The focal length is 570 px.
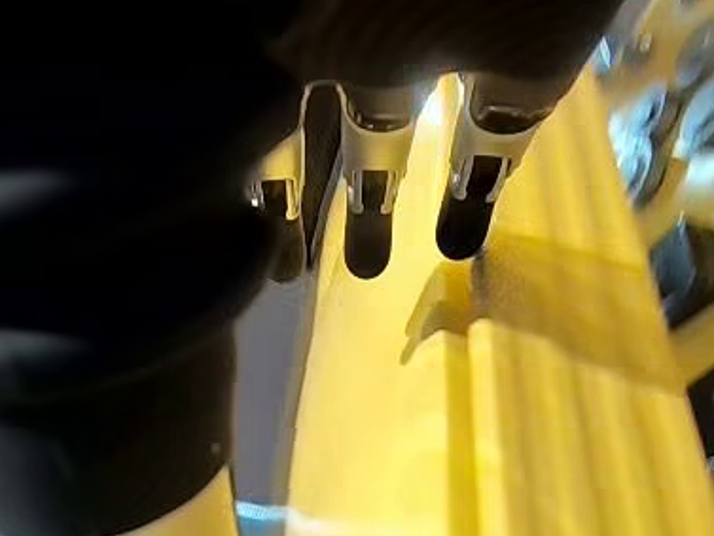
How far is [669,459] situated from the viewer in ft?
0.344

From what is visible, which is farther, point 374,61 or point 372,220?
point 372,220

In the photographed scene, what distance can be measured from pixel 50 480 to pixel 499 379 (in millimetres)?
78

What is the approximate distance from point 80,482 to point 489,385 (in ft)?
0.237

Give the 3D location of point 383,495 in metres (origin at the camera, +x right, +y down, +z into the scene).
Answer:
(0.006, 0.049, 0.119)

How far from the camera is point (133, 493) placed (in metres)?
0.070

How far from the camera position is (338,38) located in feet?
0.255

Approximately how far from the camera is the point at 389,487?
116 millimetres

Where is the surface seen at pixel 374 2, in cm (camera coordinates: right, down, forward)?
(0.2, -3.1, 7.5)

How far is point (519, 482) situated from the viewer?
0.308 ft

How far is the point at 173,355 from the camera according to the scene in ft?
0.193

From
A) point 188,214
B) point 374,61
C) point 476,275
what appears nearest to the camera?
point 188,214

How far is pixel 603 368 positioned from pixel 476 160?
74 mm

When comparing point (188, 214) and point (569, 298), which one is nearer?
point (188, 214)

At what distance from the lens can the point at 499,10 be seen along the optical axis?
7.9cm

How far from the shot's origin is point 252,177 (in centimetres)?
6.7

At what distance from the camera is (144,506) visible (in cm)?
7.1

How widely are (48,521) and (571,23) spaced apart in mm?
94

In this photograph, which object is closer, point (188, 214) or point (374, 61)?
point (188, 214)

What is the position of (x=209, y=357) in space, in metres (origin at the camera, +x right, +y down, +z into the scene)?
(-0.017, 0.010, 0.064)

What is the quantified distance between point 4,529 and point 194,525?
0.082 feet

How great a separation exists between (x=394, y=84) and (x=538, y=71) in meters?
0.021

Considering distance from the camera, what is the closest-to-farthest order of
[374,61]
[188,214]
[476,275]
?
[188,214], [374,61], [476,275]
